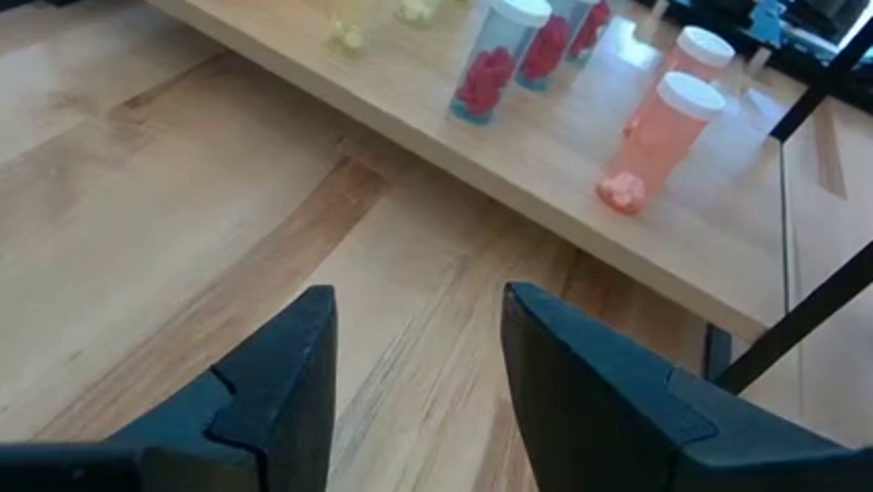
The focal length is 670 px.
> Does the pink bottle at (677,109) come after or before the image centre in a right-to-left scan?
Before.
> Which would be the incorrect pick if the instruction was 'take the one on the right in this view', the pink bottle at (677,109) or the small bottle at (519,9)?
The small bottle.
> If the robot collected items in top-down order as shown in the photo, which of the pink bottle at (677,109) or the small bottle at (519,9) would be collected earlier?
The small bottle.
